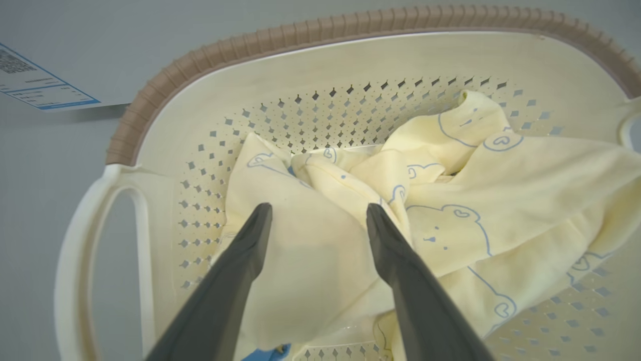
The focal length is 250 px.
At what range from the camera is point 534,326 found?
162 mm

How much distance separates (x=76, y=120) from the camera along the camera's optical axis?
256mm

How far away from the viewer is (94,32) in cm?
15.3

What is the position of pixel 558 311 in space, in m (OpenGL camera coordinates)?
(0.157, -0.090, -0.155)

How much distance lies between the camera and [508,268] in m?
0.16

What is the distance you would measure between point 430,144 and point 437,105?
3.0cm

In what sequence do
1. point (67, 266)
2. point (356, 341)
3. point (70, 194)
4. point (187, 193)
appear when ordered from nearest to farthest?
point (67, 266)
point (187, 193)
point (356, 341)
point (70, 194)

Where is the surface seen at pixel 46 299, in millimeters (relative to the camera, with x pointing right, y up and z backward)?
(-264, -119, -223)

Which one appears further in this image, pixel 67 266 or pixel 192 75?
pixel 192 75

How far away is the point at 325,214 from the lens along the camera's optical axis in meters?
0.13

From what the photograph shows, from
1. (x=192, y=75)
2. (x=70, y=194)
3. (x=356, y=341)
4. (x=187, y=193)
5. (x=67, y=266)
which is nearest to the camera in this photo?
(x=67, y=266)

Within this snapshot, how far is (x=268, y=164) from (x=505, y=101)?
16.8cm

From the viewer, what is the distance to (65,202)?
0.791 ft

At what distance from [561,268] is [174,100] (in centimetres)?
25.0

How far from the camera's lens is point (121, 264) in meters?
0.23

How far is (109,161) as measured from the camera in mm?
117

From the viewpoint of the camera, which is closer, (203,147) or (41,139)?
(203,147)

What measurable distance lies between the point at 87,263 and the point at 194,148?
0.08m

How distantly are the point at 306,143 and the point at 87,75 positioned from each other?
0.19 meters

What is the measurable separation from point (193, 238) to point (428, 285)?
0.470 feet

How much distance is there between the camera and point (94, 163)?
9.83 inches

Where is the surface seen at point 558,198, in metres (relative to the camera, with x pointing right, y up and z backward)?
(0.135, -0.013, -0.136)

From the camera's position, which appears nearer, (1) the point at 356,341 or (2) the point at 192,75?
(2) the point at 192,75
